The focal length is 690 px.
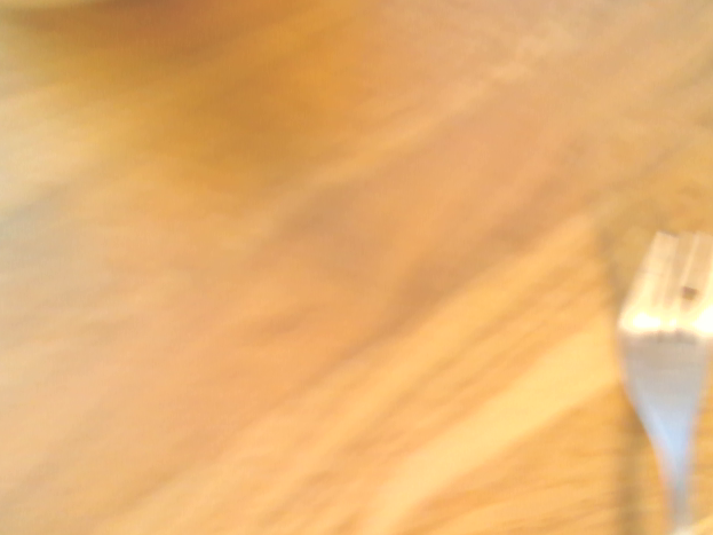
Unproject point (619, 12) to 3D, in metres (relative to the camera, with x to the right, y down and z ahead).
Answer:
(0.090, -0.087, 0.239)

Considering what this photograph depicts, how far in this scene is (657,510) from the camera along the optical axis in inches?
8.92

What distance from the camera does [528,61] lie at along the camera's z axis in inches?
9.29

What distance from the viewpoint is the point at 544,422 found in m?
0.227

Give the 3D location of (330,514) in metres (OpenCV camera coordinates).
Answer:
(-0.008, 0.078, 0.221)

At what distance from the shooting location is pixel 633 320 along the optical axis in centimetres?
23.1

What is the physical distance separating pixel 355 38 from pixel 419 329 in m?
0.099

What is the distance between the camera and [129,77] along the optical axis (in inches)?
8.97

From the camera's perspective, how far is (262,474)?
0.724 feet

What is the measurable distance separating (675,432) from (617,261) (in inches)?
2.30

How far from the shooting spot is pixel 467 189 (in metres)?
0.231

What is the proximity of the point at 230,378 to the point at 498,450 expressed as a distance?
89mm

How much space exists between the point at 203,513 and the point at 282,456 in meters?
0.030

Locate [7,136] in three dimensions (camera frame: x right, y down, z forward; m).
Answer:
(-0.112, -0.042, 0.224)

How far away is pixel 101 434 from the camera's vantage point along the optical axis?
0.716 feet

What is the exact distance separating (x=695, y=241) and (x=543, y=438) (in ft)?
0.273

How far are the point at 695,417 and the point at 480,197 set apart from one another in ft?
0.330

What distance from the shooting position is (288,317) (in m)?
0.225
